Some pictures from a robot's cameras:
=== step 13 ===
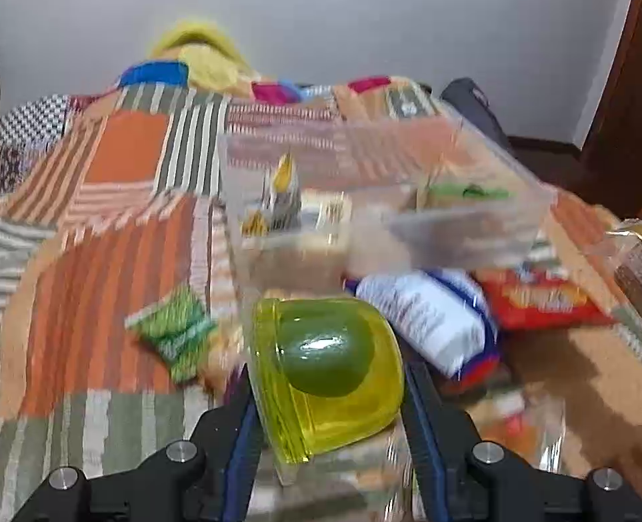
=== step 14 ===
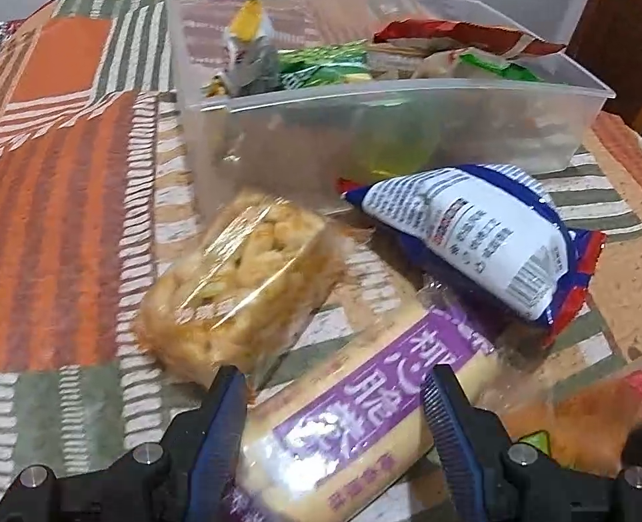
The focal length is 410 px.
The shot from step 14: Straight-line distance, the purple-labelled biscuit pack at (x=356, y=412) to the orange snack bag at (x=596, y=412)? about 3.0 inches
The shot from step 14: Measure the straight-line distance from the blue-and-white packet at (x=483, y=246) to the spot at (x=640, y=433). about 3.4 inches
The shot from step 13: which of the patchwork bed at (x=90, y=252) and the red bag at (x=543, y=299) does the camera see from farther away the patchwork bed
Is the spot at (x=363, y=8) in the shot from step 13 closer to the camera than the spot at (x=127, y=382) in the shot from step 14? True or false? false
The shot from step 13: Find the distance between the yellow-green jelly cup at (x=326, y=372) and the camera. about 4.0 inches
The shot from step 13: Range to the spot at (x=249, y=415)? about 3.5 inches
